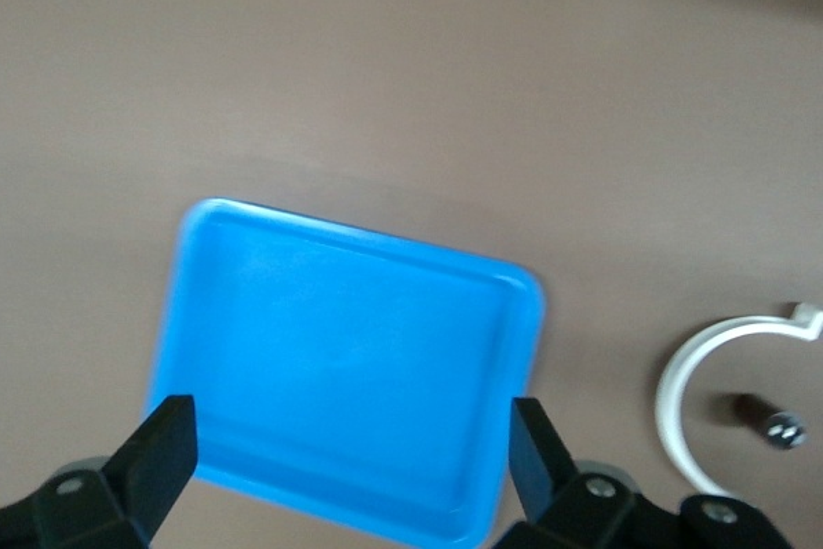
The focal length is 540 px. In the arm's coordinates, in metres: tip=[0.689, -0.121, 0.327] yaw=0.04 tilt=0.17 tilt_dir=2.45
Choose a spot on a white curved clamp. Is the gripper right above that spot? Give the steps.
White curved clamp: at (674, 386)
Where the gripper would land: (421, 299)
Offset right in the image: about 0.211 m
Offset up in the image: about -0.073 m
Image right, in the arm's axes = (cos(yaw), sin(yaw)) = (cos(0.04), sin(0.04)) = (0.999, 0.040)
Image up, in the arm's axes = (-sin(yaw), cos(yaw)) = (-0.040, 0.999)
Move = offset right * image right + offset up * image up = 0.211 * (0.999, 0.040) + (-0.073) * (-0.040, 0.999) = (0.214, -0.064) m
Target = tip + move = (0.689, -0.121) + (0.214, -0.064) = (0.903, -0.185) m
Length of the move = sqrt(0.214^2 + (-0.064)^2) = 0.223 m
Lined up (within 0.02 m)? 0.223 >= 0.02, so no
